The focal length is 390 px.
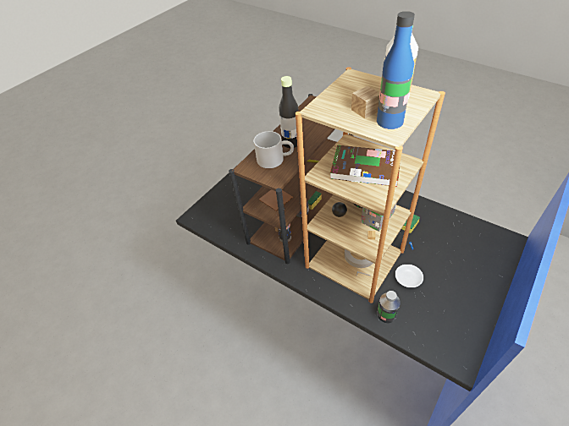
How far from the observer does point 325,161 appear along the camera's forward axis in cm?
112.0

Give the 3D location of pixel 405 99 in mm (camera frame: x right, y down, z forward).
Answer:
(251, -237, 801)

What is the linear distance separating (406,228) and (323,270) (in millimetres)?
324

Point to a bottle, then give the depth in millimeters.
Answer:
[288, 112], 1172 millimeters

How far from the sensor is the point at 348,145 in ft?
3.81

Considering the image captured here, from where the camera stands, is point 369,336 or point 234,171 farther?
point 369,336

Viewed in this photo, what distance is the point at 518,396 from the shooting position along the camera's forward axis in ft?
6.19

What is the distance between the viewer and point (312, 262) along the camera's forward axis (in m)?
1.41

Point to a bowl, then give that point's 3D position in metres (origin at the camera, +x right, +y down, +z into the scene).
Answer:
[409, 275], at (0.435, 0.220, 1.340)

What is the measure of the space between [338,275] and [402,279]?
0.726ft

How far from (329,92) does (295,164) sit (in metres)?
0.30

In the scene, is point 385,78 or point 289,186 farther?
point 289,186

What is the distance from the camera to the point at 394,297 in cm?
115.7

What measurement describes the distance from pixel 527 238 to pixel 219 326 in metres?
1.63

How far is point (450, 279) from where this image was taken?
1323 mm

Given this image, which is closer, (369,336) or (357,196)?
(357,196)

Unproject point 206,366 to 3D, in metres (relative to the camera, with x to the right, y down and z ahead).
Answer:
(-0.427, 0.838, 2.111)

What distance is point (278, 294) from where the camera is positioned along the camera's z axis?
2.37 metres

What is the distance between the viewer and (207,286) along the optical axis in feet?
8.05

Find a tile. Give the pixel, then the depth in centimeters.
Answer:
(272,199), 137.1 centimeters

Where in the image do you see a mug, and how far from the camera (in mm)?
(270, 154), 1173 mm
